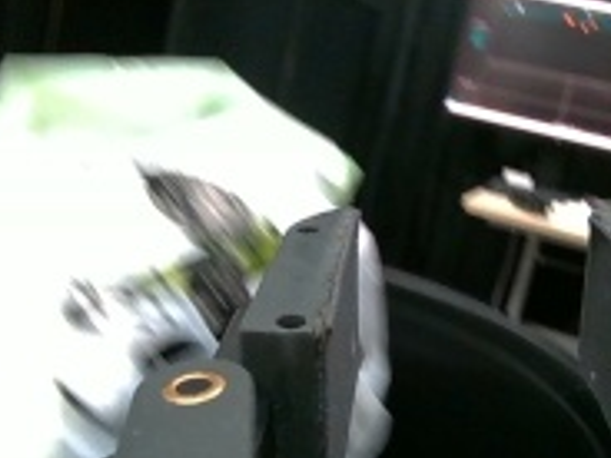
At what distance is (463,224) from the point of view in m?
2.137

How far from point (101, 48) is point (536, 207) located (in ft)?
3.193

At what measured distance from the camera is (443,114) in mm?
2131

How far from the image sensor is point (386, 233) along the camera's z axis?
226.7cm

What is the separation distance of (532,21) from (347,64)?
51.0cm

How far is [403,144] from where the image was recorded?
7.212 feet

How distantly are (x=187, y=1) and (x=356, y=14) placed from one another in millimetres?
507

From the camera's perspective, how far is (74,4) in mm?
1507

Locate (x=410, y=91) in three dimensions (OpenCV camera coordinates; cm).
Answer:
(32.2, -41.9, 217.1)

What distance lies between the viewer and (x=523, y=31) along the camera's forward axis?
1768 mm

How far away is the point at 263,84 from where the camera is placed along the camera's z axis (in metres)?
1.648

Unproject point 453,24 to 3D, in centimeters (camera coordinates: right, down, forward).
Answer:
(44.0, -60.5, 208.9)

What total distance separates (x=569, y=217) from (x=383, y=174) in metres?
0.831

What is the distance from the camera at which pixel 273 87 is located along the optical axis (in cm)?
164.4

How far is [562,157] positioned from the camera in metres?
1.904

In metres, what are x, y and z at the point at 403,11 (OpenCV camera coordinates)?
(0.300, -0.657, 2.151)
